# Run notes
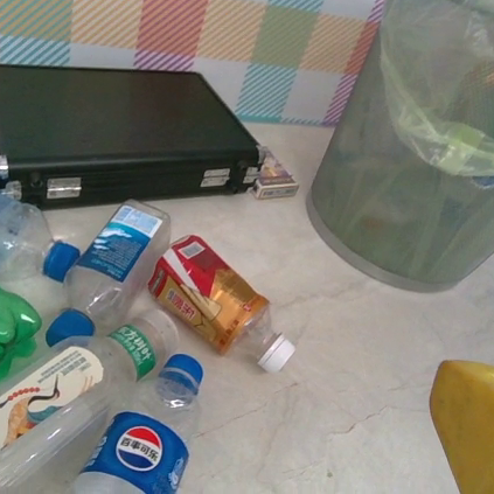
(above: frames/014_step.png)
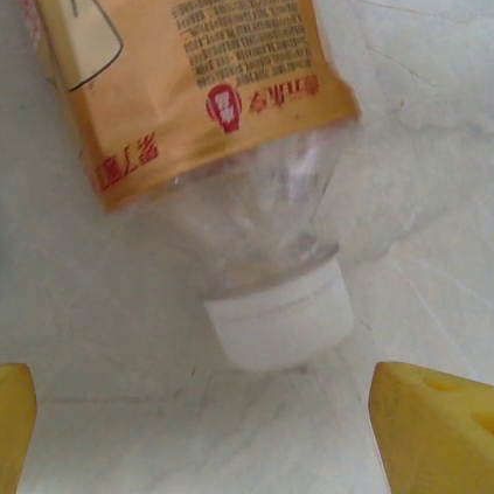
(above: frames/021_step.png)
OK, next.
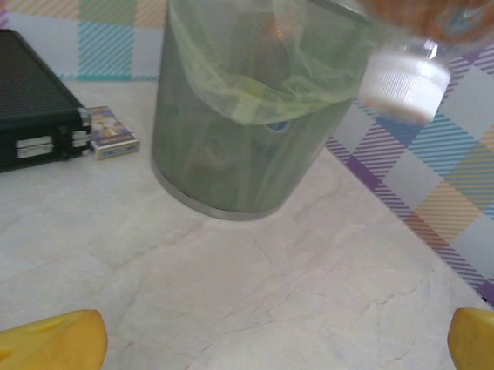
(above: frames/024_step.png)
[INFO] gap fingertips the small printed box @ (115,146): 42 centimeters
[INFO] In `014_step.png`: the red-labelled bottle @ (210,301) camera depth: 37 centimeters
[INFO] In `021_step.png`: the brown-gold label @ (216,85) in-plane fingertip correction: right by 0 centimeters; up by 6 centimeters
